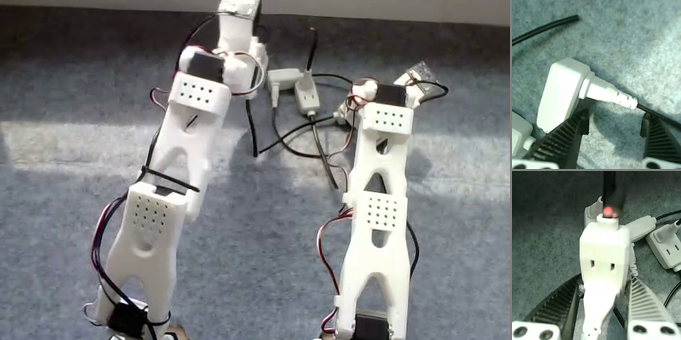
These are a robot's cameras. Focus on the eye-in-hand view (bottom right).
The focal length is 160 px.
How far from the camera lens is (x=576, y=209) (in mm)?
225

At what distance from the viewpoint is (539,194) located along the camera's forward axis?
0.754ft

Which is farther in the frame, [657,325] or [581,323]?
[581,323]

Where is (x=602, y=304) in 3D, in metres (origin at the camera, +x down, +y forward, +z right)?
(0.033, 0.105, 0.004)

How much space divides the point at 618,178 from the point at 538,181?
0.118 meters

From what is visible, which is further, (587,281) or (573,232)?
(573,232)

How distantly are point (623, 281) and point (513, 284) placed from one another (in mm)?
159

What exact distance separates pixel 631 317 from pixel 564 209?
18.4 cm

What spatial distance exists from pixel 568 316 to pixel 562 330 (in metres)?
0.011

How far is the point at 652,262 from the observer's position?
0.209 m

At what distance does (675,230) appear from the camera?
6.57 inches

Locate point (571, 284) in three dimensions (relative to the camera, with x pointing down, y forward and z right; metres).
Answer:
(0.021, 0.116, -0.018)

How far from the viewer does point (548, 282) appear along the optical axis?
20.5 centimetres

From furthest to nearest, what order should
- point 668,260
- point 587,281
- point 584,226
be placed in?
point 584,226, point 668,260, point 587,281

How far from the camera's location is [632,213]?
0.736 ft

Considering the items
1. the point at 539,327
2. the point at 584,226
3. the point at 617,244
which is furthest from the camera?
the point at 584,226

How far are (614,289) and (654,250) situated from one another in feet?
0.377

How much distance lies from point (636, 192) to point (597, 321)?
194mm

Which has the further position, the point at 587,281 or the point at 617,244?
the point at 587,281

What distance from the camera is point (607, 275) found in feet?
0.365

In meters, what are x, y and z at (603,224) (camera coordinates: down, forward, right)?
(-0.020, 0.103, 0.004)

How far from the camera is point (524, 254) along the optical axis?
213 mm

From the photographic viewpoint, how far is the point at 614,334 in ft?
0.623
